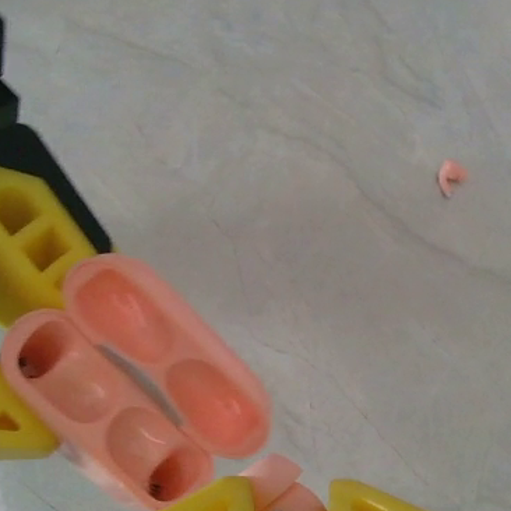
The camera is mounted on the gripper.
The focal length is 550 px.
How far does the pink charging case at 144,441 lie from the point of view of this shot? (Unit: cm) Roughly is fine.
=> 14 centimeters
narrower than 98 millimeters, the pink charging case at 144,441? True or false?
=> True
